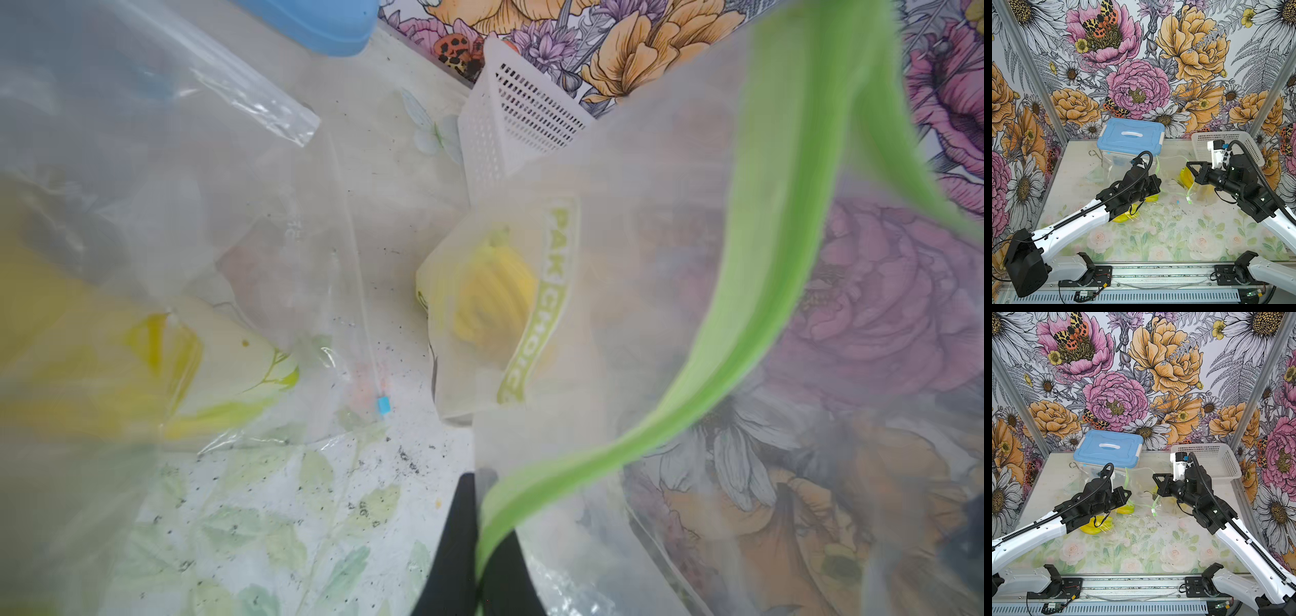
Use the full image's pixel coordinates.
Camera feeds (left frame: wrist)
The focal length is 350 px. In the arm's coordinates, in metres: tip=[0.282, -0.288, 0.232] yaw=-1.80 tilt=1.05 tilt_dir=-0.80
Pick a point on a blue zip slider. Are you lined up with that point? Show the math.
Blue zip slider: at (382, 405)
Spot straight below the gripper: (267, 457)
Error right in the picture: about 0.088 m
Error up in the picture: about 0.037 m
Picture right, in the arm's axes = (cos(yaw), sin(yaw)) = (cos(-1.80), sin(-1.80)) = (-0.227, -0.974)
Picture up, in the arm's axes = (-sin(yaw), cos(yaw)) = (0.974, -0.227)
Move = error right * picture right + error up * picture up = 0.088 * (-0.227, -0.974) + 0.037 * (0.974, -0.227) = (0.016, -0.094) m
Goal = tip + move = (0.282, -0.288) + (0.016, -0.094) = (0.298, -0.382) m
Distance to move = sqrt(0.016^2 + (-0.094)^2) = 0.095 m
Lined up (within 0.02 m)? 0.095 >= 0.02, so no
